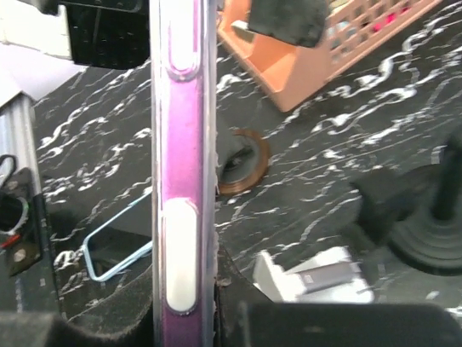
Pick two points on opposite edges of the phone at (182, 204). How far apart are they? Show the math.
True size ≈ 1.2 cm
Opposite edges: (152, 204), (214, 204)
Size in pixels = 214 - 152 = 62 px
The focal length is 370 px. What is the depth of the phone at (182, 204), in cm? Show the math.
Depth = focal length · true size / size in pixels = 370 · 1.2 / 62 = 7.2 cm
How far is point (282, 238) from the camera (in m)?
0.423
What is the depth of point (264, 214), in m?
0.444
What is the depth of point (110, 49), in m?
0.290
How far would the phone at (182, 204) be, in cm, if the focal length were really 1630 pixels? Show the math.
Depth = focal length · true size / size in pixels = 1630 · 1.2 / 62 = 31.5 cm
